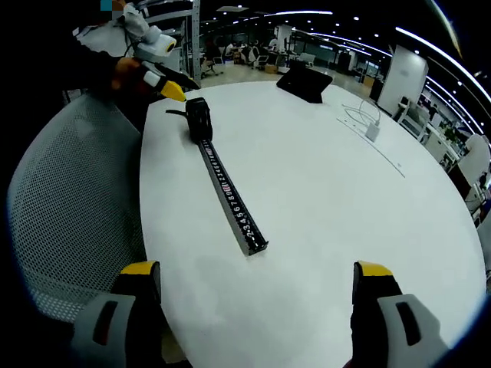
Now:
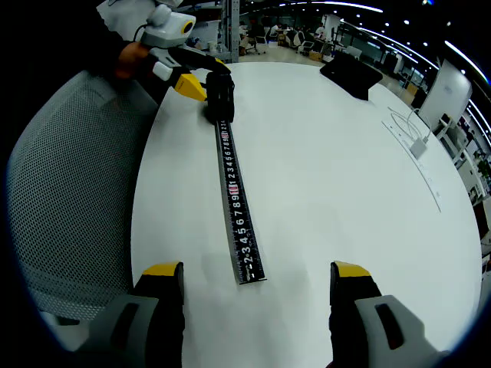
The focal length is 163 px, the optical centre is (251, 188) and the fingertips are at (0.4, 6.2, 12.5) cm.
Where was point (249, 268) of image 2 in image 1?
[252, 240]
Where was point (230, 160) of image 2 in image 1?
[218, 168]
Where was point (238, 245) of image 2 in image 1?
[239, 225]
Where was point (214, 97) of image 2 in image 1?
[194, 121]
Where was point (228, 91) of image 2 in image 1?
[206, 113]
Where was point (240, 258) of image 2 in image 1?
[244, 234]
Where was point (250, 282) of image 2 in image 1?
[256, 252]
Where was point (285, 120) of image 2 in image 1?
[254, 133]
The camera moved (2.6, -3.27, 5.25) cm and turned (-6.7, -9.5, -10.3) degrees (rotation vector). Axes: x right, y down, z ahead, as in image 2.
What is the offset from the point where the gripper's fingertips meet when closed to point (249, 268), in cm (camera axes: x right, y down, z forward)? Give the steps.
Match in image 1: (252, 240)
Lens distortion: too large to triangulate
Estimated depth ~ 13.7 cm
Right of the camera ~ -0.2 cm
Down from the camera ~ 7.4 cm
From the fingertips = (right, down, depth) - fingertips = (-0.2, 7.4, 13.7) - (0.4, 6.2, 12.5) = (-0.6, 1.2, 1.2) cm
Between the fingers? maybe
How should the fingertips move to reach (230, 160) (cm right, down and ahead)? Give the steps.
Match in image 1: (218, 168)
Lens distortion: small
Corrected for the turn = (218, 168) rotated by (6.7, 9.5, 10.3) degrees = (251, 146)
Disparity in x = 251 - 230 = 21 px
Pixels from centre = 251 - 251 = 0 px
Depth = (focal length * move right - pixels from centre * move ahead) / disparity = (163 * 2.6 - 0 * 5.25) / 21 = (423.8 - 0) / 21 = 423.8 / 21 = 20.2 cm
Right of the camera = (x - centre x) * depth / focal length = (230 - 251) * 20.2 / 163 = -2.6 cm
Down from the camera = (y - centre y) * depth / focal length = (160 - 188) * 20.2 / 163 = -3.5 cm
From the fingertips = (right, down, depth) - fingertips = (-2.6, -3.5, 20.2) - (0.4, 6.2, 12.5) = (-3.0, -9.7, 7.7) cm
Between the fingers? no
